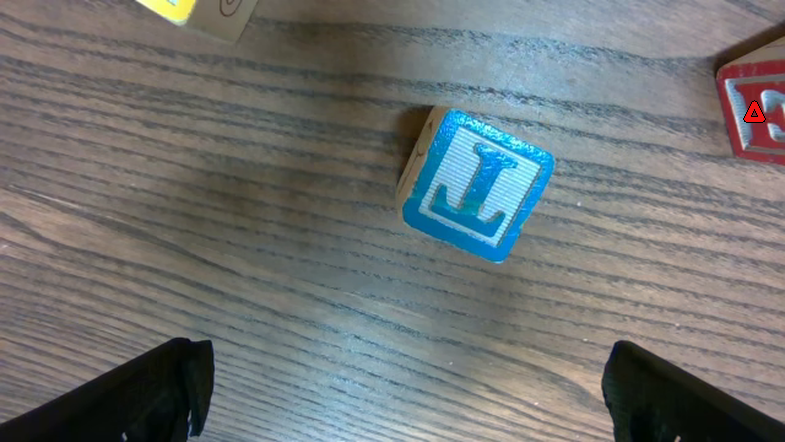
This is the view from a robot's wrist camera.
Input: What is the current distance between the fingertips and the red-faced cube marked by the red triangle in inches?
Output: 4.8 inches
